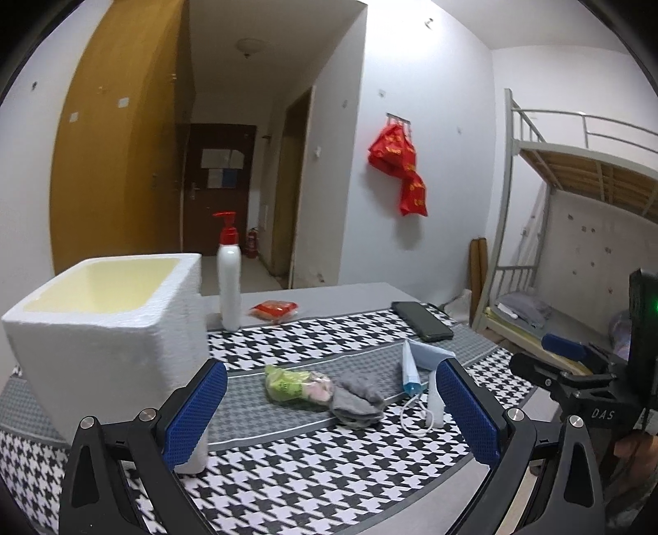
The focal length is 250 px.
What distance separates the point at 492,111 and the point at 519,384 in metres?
2.70

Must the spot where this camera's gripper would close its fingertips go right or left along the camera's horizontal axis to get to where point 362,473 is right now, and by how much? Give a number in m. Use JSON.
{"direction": "right", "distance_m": 0.031}

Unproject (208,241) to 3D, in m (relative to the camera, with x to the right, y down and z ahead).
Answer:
(-1.885, -0.688, 3.535)

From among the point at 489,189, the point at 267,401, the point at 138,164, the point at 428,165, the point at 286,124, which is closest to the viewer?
the point at 267,401

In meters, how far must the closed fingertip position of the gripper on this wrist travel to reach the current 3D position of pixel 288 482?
0.16

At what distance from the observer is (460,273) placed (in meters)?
2.16

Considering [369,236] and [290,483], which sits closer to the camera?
[290,483]

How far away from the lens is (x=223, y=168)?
3.25 metres

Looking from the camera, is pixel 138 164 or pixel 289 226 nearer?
pixel 138 164

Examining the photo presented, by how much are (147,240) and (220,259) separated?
1640 millimetres

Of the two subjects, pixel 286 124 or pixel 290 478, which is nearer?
pixel 290 478

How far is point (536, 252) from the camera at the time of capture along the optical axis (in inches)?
65.72

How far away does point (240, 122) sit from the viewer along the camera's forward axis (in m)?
3.07

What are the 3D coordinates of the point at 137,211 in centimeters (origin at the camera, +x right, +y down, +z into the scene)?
(-122.0, -47.4, 119.8)

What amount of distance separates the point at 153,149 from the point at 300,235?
145.6 cm

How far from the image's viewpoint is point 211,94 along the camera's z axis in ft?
8.80

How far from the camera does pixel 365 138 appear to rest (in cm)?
132.4

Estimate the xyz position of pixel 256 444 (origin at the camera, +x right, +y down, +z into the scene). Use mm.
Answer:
(-76, 162, 215)

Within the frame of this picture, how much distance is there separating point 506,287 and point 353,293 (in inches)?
61.14

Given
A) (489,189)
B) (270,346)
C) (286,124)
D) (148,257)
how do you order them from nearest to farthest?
(148,257), (270,346), (489,189), (286,124)

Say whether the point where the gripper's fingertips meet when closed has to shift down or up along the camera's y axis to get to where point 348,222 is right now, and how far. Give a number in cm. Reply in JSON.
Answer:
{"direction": "up", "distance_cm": 41.7}

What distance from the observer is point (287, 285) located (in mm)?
2674

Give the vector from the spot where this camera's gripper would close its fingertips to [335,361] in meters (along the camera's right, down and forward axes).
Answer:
(0.008, 0.079, 0.243)

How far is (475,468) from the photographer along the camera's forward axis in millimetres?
187

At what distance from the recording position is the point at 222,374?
10.1cm

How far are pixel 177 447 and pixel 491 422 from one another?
0.335ft

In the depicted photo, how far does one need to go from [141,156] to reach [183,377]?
1.68 m
